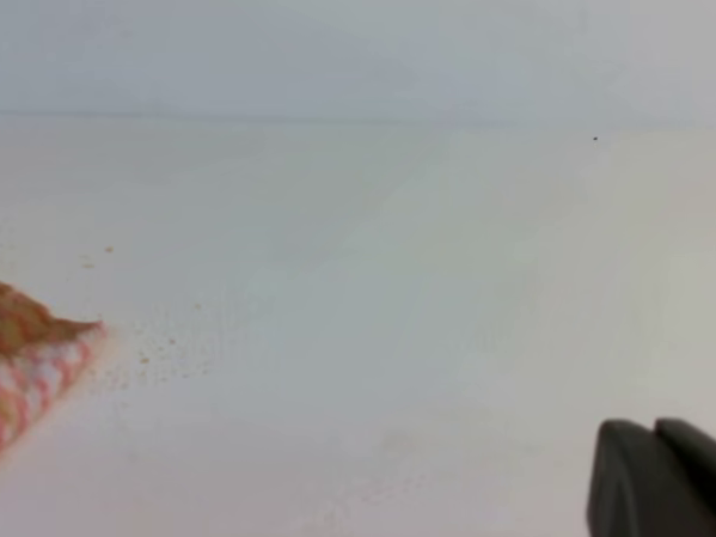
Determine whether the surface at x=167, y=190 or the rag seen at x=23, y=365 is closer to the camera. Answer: Closer: the rag seen at x=23, y=365
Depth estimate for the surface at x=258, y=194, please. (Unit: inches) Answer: Depth: 18.9in.
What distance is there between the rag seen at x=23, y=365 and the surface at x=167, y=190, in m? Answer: It's about 0.176m.
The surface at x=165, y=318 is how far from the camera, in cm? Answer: Roughly 37.7cm.
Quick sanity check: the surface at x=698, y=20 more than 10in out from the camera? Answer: yes
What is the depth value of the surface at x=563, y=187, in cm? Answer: Roughly 52.3cm from the viewpoint.
